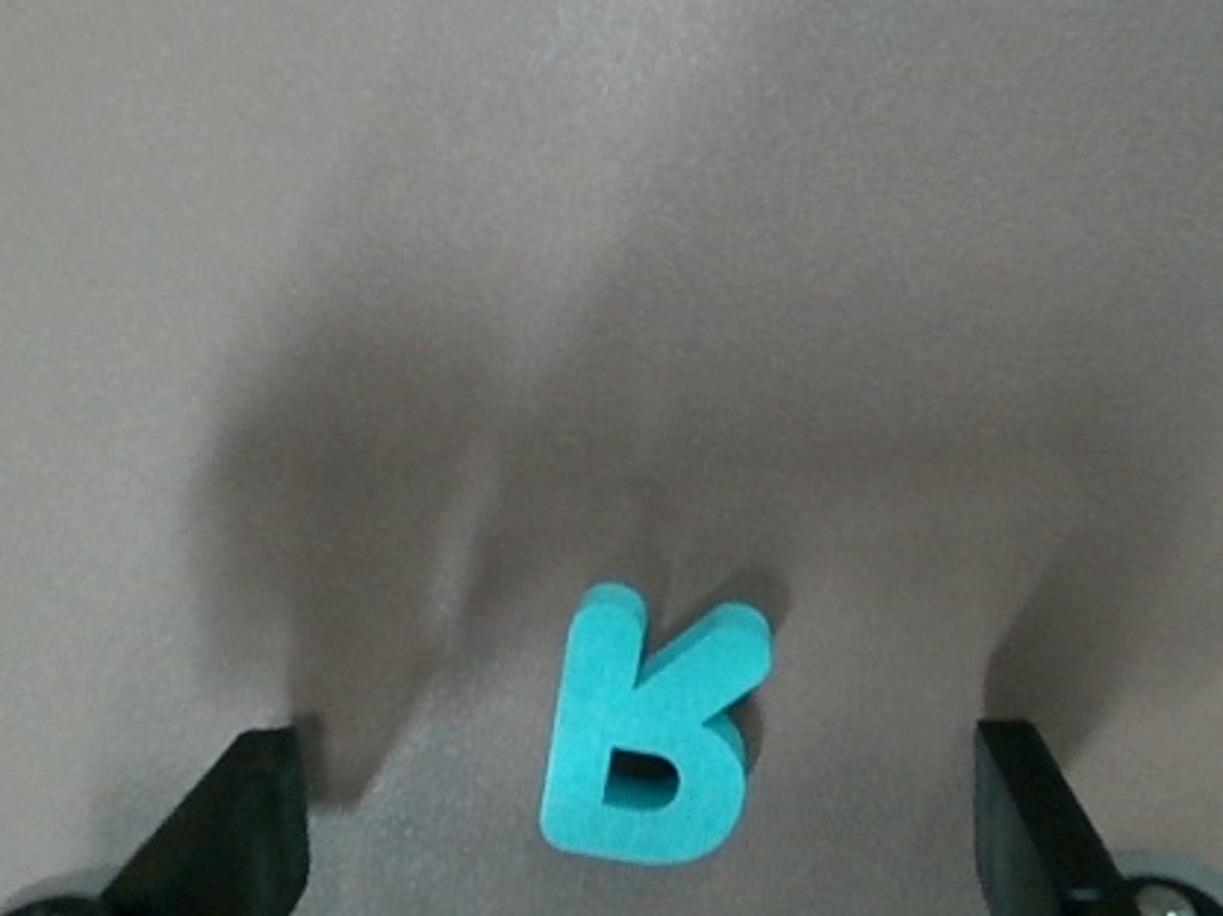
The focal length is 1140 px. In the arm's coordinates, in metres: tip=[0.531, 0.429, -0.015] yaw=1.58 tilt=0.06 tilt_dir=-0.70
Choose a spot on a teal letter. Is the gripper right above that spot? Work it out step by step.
Teal letter: at (661, 711)
Spot straight below the gripper: (641, 740)
Error right in the picture: about 0.004 m
Error up in the picture: about 0.013 m
Picture right, in the arm's axes = (cos(yaw), sin(yaw)) = (cos(1.58), sin(1.58)) = (-0.009, 1.000)
Picture up, in the arm's axes = (-sin(yaw), cos(yaw)) = (-1.000, -0.009)
Move = error right * picture right + error up * picture up = 0.004 * (-0.009, 1.000) + 0.013 * (-1.000, -0.009) = (-0.013, 0.004) m
New position = tip + move = (0.531, 0.429) + (-0.013, 0.004) = (0.518, 0.433) m
Length of the move = sqrt((-0.013)^2 + 0.004^2) = 0.014 m
Lined up (within 0.02 m)? 0.014 < 0.02, so yes
